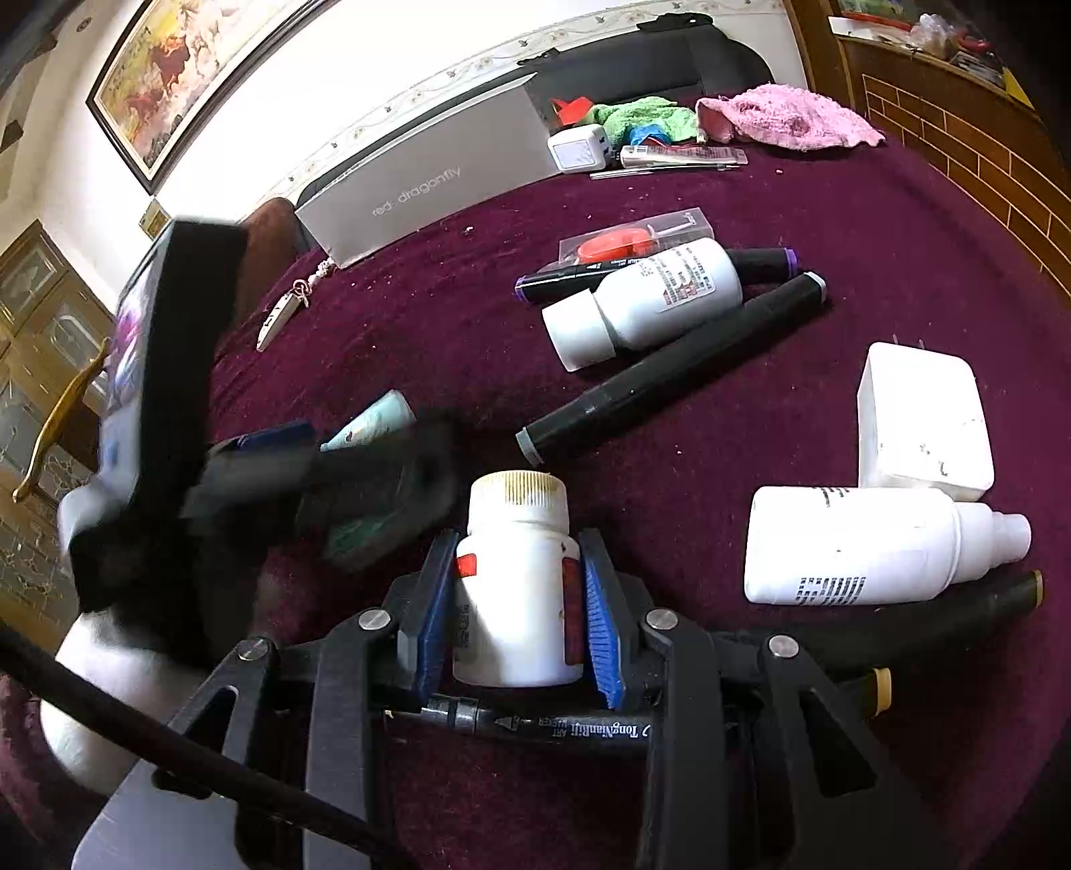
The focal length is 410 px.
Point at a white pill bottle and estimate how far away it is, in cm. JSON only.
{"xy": [517, 583], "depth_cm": 9.1}
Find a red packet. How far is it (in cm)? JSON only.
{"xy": [623, 245], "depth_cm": 19.3}
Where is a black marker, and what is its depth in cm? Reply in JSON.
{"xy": [536, 727], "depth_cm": 8.4}
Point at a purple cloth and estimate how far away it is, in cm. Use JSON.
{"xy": [469, 322], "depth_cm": 23.0}
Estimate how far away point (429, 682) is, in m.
0.069
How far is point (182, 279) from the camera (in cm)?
7.2
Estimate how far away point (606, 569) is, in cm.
9.3
